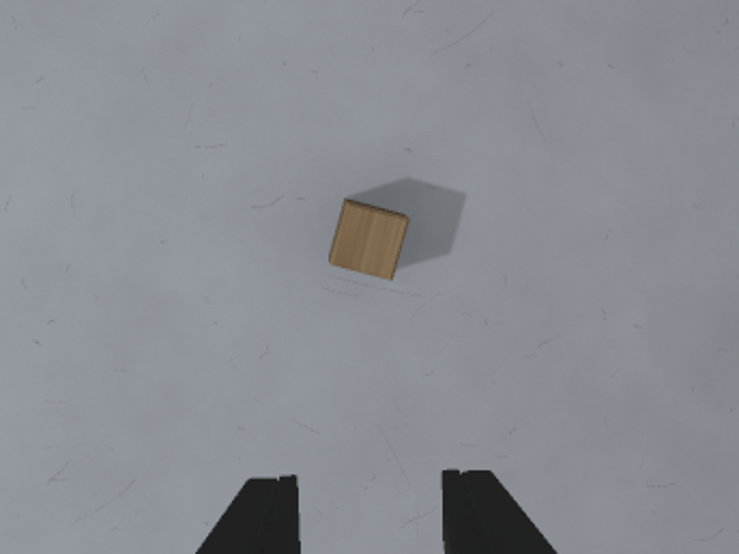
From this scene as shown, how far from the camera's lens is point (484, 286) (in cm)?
41.1

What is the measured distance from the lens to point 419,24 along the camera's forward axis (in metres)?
0.391

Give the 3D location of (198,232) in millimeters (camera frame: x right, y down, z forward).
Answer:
(-76, -20, 398)

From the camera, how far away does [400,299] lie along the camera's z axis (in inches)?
16.10

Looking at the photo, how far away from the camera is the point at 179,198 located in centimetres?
39.5

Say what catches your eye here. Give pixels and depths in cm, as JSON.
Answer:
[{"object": "block", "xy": [368, 239], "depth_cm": 37.6}]

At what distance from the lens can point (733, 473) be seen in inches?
17.02

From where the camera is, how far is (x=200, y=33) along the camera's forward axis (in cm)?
38.5

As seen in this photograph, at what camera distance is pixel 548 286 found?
0.413m

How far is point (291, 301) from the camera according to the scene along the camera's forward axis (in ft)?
1.331
